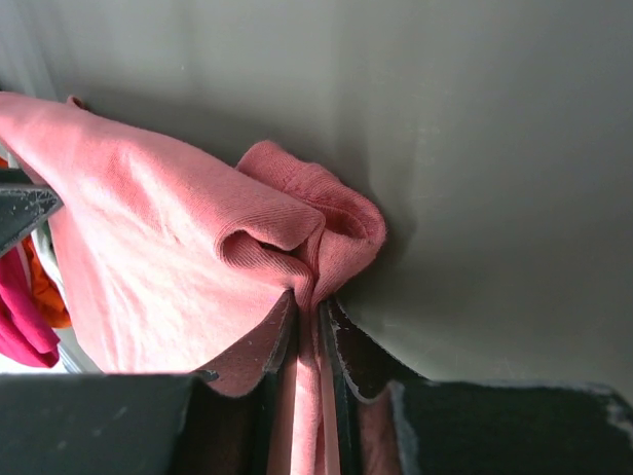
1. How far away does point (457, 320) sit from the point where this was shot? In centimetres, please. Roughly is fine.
About 11 centimetres.
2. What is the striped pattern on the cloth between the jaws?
It has no stripes; it's plain.
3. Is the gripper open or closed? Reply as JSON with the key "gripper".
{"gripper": "closed"}
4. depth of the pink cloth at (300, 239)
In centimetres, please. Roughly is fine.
About 12 centimetres.
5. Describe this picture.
A close-up view shows dark gripper jaws pinching a fold of pink fabric against a plain grey surface, with bright pink and orange fabric at the left edge.
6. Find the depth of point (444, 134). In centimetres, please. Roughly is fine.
About 9 centimetres.
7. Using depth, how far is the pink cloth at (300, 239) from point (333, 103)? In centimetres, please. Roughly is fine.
About 4 centimetres.
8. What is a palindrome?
A palindrome is a word or phrase that reads the same forwards and backwards, such as "level".
